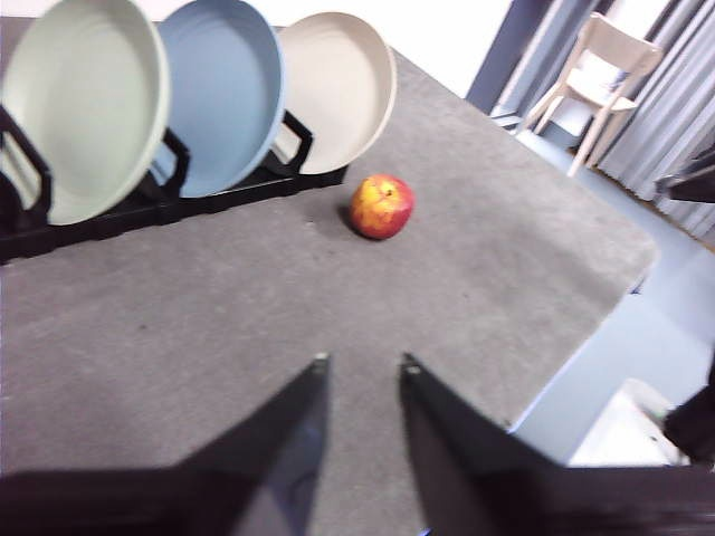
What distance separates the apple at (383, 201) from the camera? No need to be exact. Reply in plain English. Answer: From where the picture was taken, the apple at (383, 201) is about 22 in away.
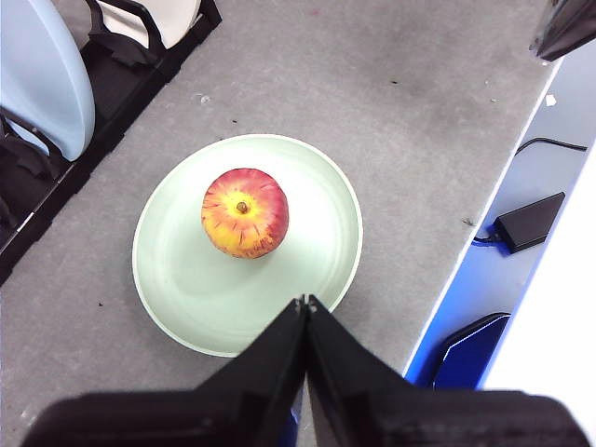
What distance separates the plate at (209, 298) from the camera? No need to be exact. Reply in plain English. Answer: From where the picture was taken, the plate at (209, 298) is about 14 in away.
